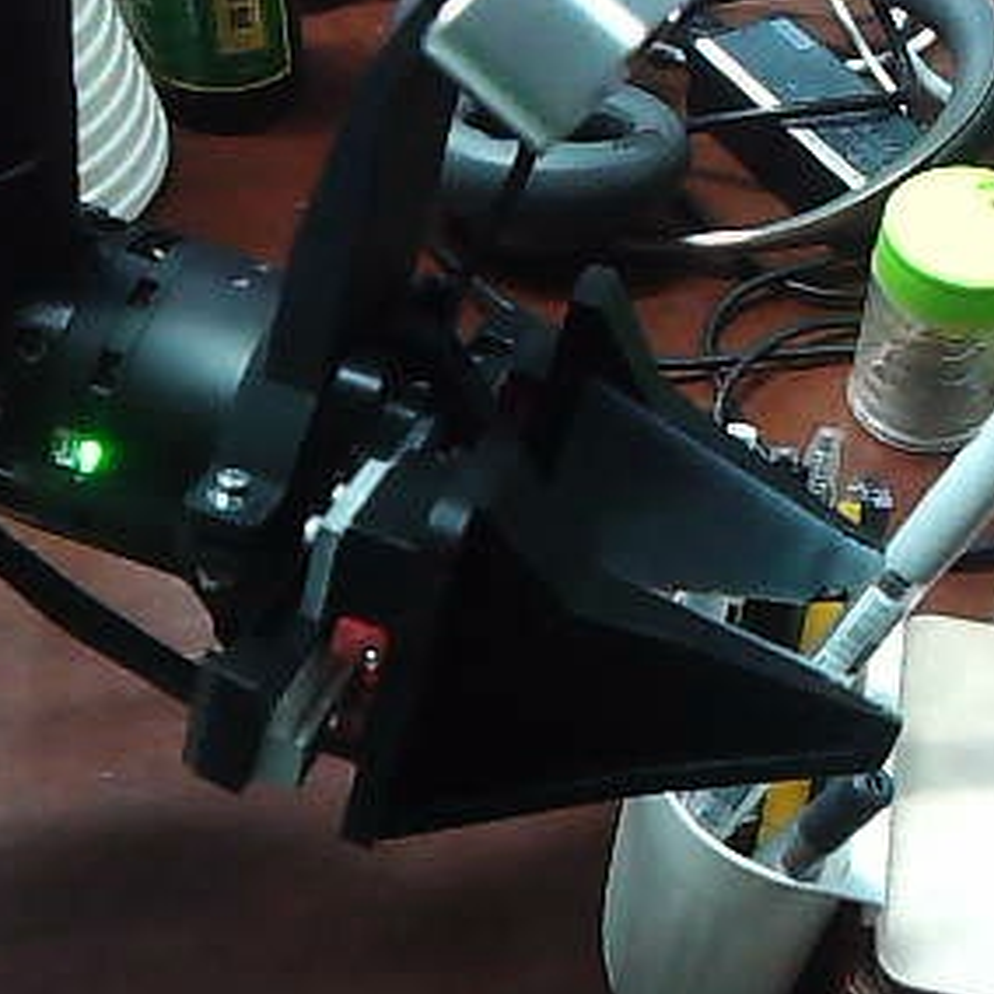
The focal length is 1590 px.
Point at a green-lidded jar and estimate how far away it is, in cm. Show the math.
Location: (967, 236)
Edge pixels: (913, 446), (983, 168)
Apparent size = √((983 - 913)² + (446 - 168)²) = 287 px
Actual size ≈ 8.9 cm
Depth = focal length · actual size / apparent size = 1590 · 8.9 / 287 = 49.3 cm
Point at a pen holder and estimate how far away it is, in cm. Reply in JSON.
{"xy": [708, 936], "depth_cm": 32.3}
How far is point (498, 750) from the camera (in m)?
0.246
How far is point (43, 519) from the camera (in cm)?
27.0
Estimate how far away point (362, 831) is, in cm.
24.2
